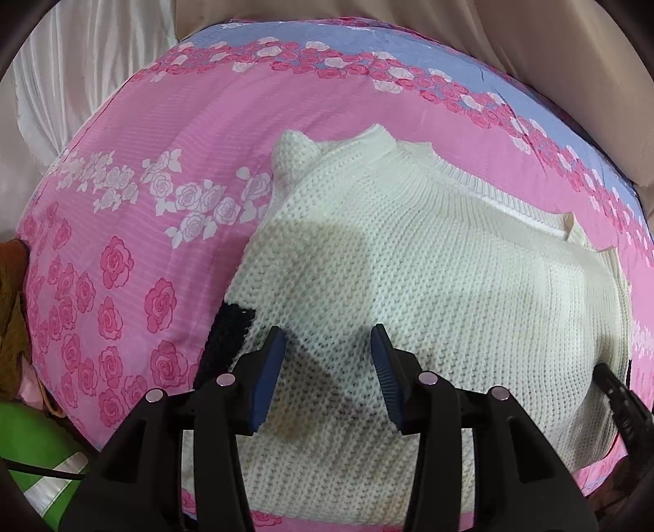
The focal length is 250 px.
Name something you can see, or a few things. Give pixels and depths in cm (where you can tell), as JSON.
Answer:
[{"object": "small white knitted sweater", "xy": [429, 266], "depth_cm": 14.0}, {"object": "pink rose-print bedsheet", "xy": [164, 164], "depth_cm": 16.8}, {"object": "beige headboard", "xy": [531, 49]}, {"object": "blue band", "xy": [409, 45]}]

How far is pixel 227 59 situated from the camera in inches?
10.33

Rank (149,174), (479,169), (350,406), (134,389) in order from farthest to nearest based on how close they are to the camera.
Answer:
(479,169) > (149,174) > (134,389) > (350,406)

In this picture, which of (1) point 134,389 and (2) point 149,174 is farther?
(2) point 149,174

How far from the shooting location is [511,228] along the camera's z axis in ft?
0.558

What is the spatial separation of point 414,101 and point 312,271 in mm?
252

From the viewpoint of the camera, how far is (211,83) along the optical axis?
0.238 metres

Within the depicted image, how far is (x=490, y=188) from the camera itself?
0.642ft

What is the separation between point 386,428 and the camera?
0.325ft

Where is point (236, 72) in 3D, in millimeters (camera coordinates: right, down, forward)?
(-119, -257, 246)

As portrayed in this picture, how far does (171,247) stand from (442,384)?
18.7 cm

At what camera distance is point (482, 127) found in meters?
0.237

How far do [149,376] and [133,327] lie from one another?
3.9 cm

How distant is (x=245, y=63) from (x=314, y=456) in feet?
1.390

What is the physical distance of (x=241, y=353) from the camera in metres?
0.110

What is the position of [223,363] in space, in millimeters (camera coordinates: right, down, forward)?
(-49, 46, 107)

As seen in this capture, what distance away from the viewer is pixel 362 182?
154 mm
